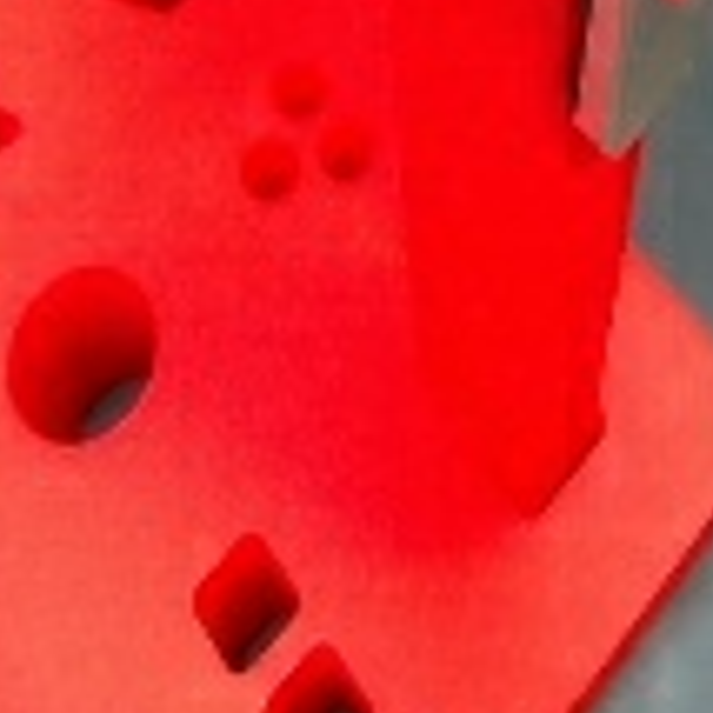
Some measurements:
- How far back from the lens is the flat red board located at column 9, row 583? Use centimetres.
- roughly 23.7 centimetres
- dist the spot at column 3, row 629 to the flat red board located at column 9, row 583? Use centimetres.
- roughly 0.7 centimetres
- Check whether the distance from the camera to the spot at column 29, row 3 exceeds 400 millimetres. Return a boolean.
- false
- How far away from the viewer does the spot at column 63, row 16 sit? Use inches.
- roughly 11.3 inches
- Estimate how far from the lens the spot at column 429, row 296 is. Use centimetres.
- roughly 20.9 centimetres
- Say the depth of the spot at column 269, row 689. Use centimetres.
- roughly 22.5 centimetres
